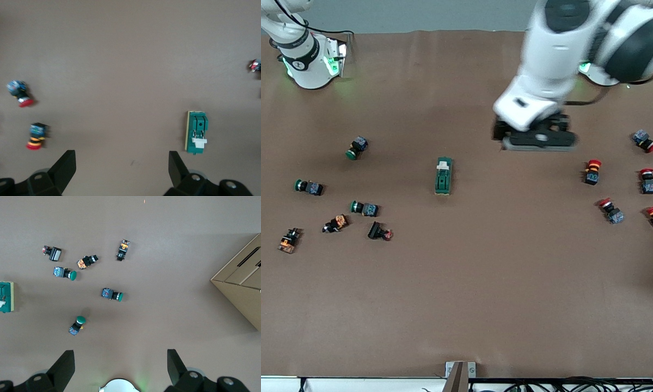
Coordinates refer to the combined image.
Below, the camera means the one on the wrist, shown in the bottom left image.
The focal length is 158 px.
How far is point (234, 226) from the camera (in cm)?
57.8
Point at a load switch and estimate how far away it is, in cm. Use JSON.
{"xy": [6, 297], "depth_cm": 60.9}
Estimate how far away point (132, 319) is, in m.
0.65
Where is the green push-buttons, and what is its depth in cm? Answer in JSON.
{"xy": [112, 295], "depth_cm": 60.8}
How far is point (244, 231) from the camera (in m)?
0.58
